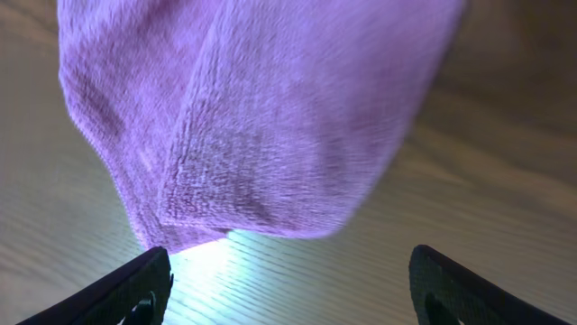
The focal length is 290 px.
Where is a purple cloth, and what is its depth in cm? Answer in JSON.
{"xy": [243, 100], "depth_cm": 19.4}
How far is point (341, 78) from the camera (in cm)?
18.2
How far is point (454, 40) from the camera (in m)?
0.170
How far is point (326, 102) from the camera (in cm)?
18.5
